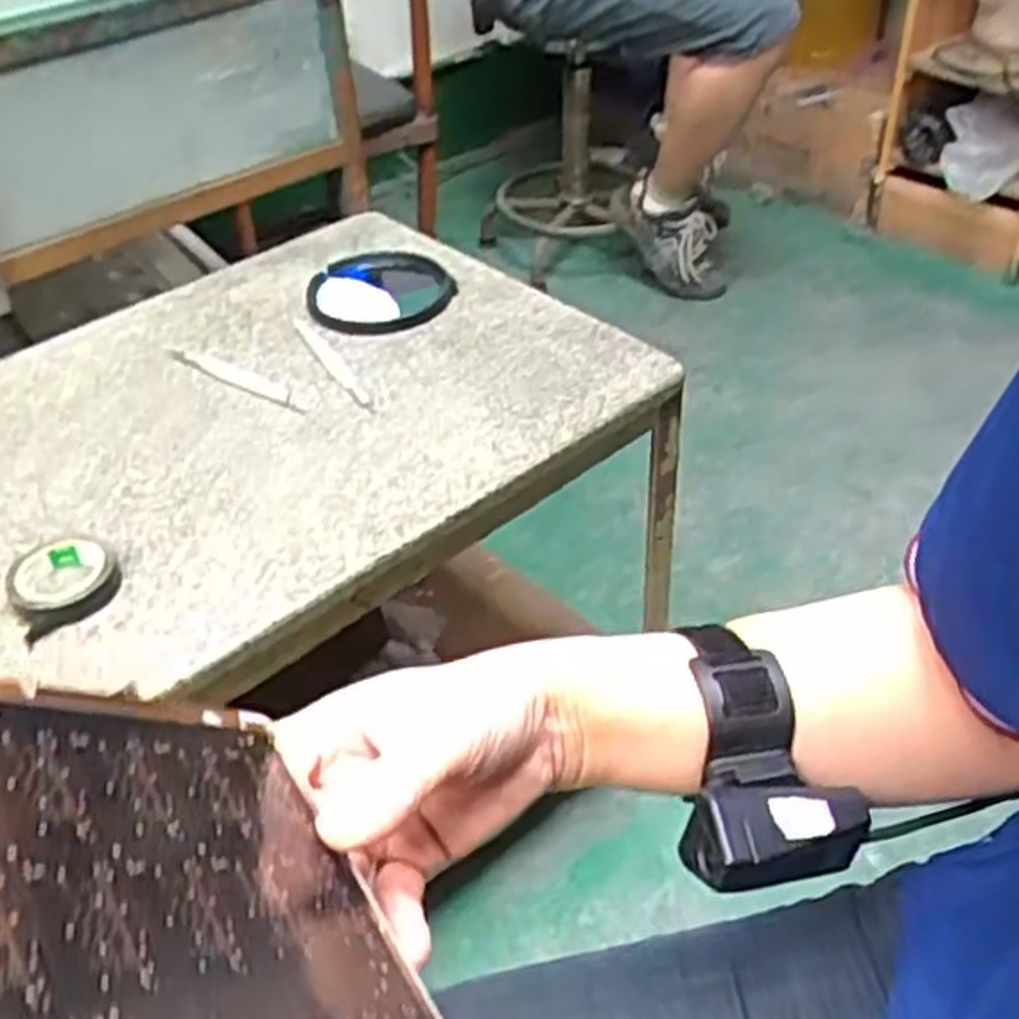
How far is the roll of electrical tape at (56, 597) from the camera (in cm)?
64.4
